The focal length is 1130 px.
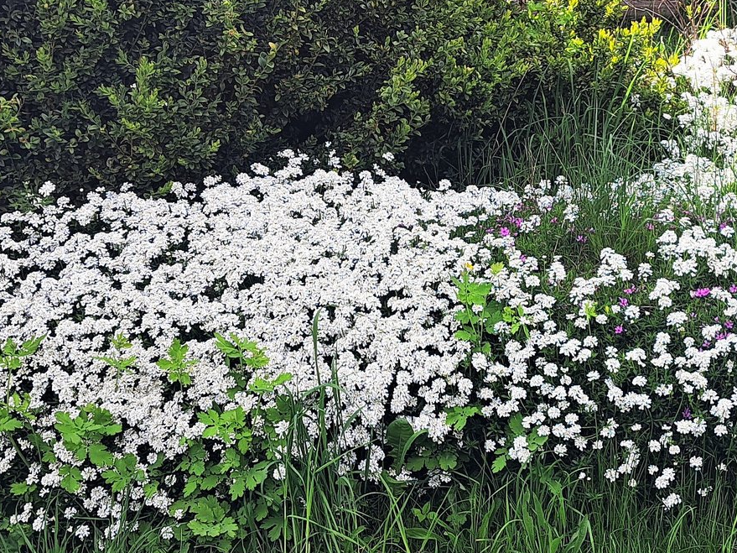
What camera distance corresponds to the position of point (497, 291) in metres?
2.65

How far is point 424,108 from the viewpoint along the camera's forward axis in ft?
10.6

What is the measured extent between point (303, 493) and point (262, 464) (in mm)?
119

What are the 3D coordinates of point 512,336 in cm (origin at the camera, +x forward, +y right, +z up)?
(261, 34, -14)

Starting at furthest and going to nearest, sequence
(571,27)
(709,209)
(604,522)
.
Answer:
(571,27) > (709,209) > (604,522)

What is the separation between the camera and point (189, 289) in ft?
9.16

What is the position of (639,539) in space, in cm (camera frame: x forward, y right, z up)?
(239, 58, -57)

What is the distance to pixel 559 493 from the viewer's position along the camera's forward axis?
241 cm

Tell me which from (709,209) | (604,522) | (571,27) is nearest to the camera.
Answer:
(604,522)

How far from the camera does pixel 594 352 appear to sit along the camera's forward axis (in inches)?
99.9

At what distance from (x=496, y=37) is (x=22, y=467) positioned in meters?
1.78

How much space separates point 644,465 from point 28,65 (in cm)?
184

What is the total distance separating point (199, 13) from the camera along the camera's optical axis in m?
3.17

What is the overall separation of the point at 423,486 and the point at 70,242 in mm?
1084

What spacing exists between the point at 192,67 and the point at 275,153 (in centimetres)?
39

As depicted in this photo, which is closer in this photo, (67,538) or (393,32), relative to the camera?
(67,538)

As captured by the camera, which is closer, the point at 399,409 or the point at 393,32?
the point at 399,409

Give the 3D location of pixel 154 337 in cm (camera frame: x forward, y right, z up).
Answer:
(270, -48, -14)

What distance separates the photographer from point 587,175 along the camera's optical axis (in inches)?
135

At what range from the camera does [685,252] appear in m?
2.79

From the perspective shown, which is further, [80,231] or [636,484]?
[80,231]

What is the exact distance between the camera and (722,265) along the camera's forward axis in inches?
105

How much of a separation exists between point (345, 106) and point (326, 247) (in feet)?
2.12
